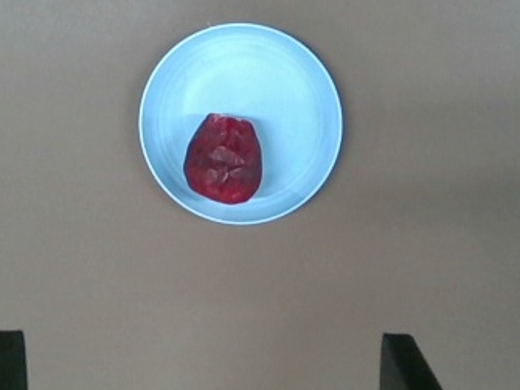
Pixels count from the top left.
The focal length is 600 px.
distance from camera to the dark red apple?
55.4 cm
